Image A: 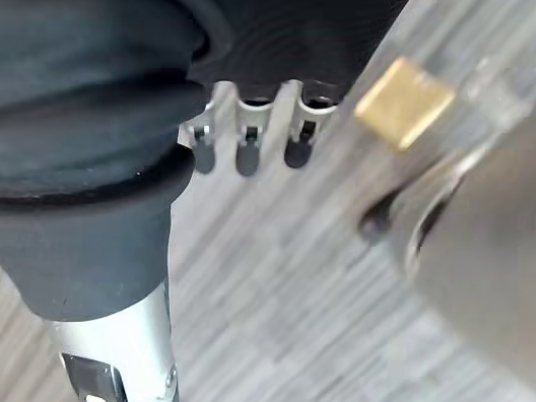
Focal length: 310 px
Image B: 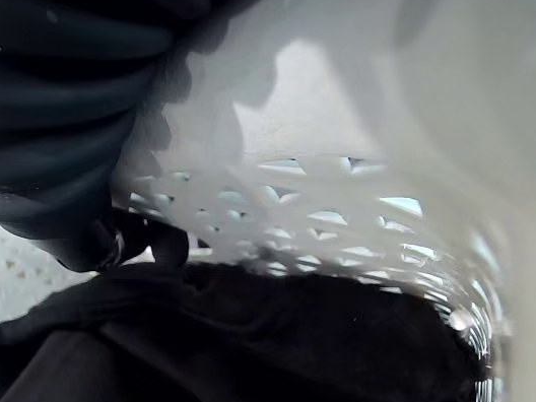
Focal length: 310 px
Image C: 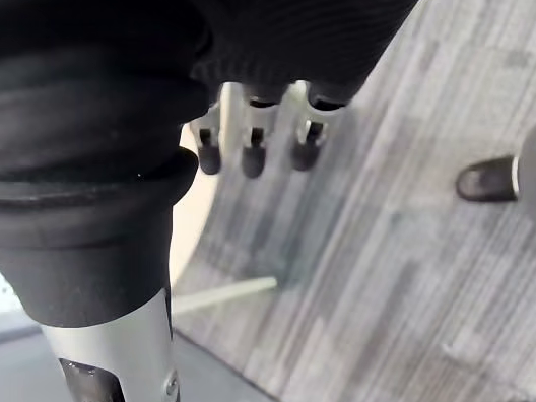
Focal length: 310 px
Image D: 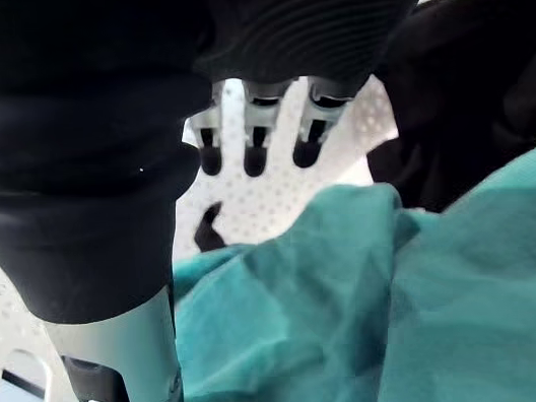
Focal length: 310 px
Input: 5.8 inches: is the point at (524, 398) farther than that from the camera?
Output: No
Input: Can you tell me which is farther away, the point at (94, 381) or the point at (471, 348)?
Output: The point at (471, 348)
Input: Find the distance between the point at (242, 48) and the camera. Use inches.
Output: 2.4 inches
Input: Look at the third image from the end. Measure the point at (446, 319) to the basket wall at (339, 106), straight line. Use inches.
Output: 4.2 inches
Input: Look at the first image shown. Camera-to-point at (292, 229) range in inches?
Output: 24.7 inches
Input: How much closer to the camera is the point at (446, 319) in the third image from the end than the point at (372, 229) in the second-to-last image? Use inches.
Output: 19.4 inches
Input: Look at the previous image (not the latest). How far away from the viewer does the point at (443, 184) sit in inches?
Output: 22.2 inches
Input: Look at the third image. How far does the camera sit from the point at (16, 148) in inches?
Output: 1.6 inches
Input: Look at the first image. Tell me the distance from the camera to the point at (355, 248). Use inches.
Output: 23.5 inches
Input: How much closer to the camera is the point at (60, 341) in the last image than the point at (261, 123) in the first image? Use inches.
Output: 2.6 inches
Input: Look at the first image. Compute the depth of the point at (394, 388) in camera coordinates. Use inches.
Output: 23.4 inches
